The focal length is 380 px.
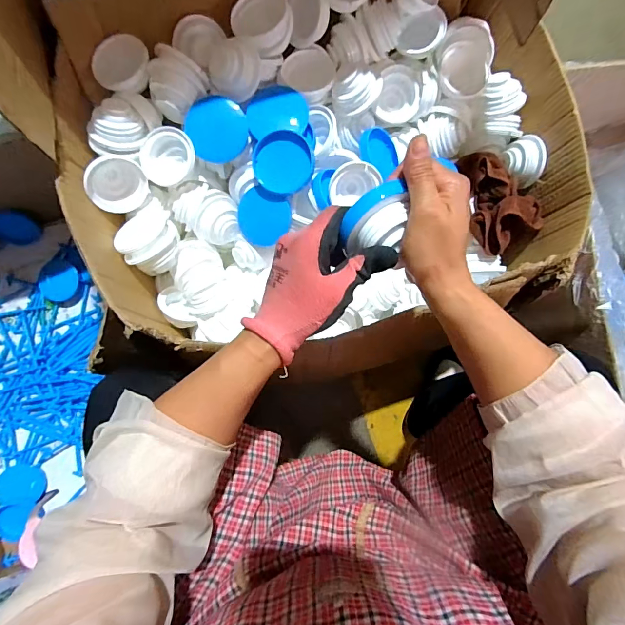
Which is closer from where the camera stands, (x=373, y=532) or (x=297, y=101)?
(x=373, y=532)

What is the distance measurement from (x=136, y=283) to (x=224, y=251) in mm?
146

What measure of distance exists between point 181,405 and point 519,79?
2.042 feet

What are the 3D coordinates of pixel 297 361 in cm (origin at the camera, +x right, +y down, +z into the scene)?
(-2.9, 9.5, 74.1)

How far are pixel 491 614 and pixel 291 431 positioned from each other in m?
0.528

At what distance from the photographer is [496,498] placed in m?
0.340

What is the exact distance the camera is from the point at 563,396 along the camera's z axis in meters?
0.287

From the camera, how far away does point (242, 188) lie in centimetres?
53.2

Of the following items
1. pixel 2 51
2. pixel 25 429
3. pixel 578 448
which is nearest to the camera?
pixel 578 448

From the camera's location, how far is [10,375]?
71.8 centimetres

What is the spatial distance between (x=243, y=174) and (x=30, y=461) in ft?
2.192

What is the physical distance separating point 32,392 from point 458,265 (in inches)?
31.39

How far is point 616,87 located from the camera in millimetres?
652

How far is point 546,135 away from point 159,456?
62.1 cm

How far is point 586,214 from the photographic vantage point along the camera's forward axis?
469 millimetres

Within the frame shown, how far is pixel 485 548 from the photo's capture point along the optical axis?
37.8 centimetres

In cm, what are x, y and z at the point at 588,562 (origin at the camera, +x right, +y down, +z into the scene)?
(18.2, 16.5, 24.9)

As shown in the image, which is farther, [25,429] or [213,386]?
[25,429]

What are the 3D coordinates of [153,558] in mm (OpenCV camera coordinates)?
(-113, 176, 269)

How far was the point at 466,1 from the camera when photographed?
0.560m

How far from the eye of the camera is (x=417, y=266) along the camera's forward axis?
0.949 ft

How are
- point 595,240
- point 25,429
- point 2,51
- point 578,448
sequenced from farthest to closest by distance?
point 25,429, point 595,240, point 2,51, point 578,448
